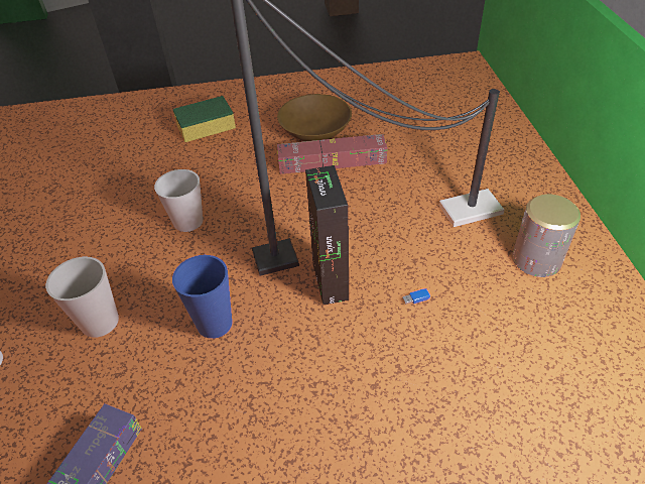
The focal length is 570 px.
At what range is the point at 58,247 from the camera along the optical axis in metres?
0.949

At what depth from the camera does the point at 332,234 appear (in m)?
0.738

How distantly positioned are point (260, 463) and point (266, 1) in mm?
533

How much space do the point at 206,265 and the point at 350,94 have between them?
2.042 ft

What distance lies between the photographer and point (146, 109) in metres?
1.233

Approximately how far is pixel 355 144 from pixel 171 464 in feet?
2.063

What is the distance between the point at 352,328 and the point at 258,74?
7.387 feet

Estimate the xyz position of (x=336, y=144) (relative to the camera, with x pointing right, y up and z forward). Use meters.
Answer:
(0.025, 0.181, 1.053)

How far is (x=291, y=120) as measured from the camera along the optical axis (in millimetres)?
1157

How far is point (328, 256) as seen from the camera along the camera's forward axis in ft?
2.516

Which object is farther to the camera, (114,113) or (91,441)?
(114,113)

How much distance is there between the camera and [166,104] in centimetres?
124.4

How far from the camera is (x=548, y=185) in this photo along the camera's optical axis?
1.007 metres

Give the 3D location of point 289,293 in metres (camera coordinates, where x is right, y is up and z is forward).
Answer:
(-0.050, -0.079, 0.860)

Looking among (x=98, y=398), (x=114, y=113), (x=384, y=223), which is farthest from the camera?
(x=114, y=113)

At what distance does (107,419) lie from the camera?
0.687 meters

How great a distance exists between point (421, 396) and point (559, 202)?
34.5cm

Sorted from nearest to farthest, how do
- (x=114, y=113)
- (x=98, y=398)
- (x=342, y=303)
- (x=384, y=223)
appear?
1. (x=98, y=398)
2. (x=342, y=303)
3. (x=384, y=223)
4. (x=114, y=113)

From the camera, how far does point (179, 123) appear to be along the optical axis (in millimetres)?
1118

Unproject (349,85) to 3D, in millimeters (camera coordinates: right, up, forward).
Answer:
(60, 351, 1267)

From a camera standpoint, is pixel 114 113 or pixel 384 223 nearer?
pixel 384 223

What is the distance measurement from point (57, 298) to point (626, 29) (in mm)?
882
